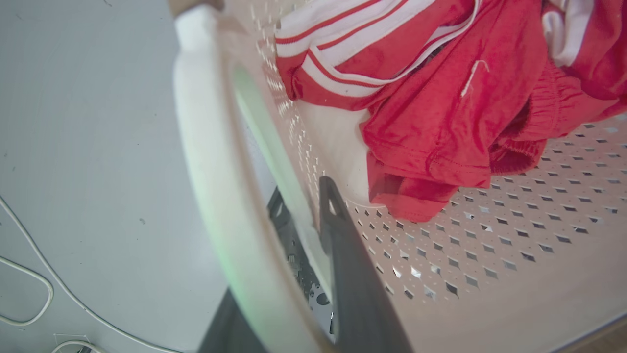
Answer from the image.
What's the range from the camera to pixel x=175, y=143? about 43.0 centimetres
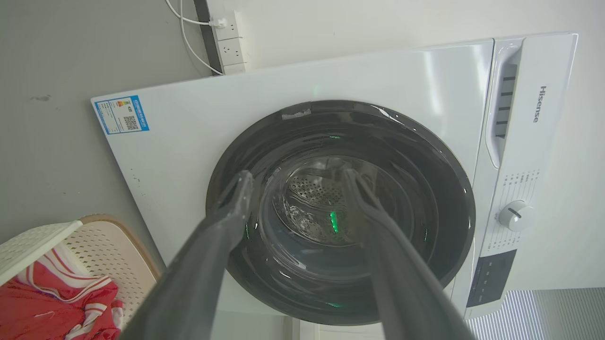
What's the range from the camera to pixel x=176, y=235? about 55.0 centimetres
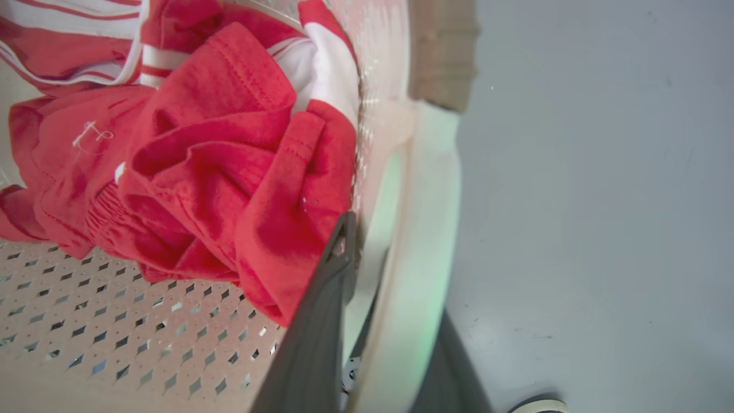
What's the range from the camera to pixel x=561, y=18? about 23.3 centimetres
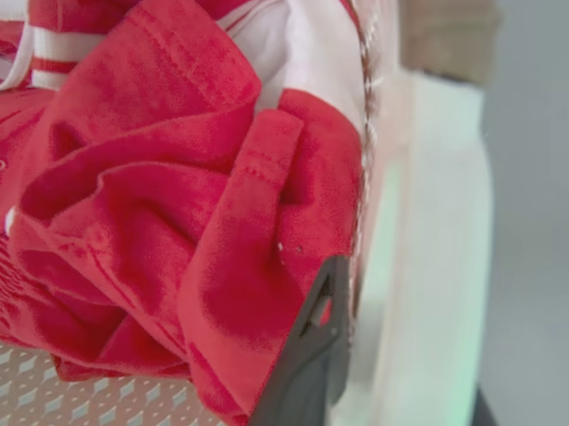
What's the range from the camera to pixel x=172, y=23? about 17.1 centimetres
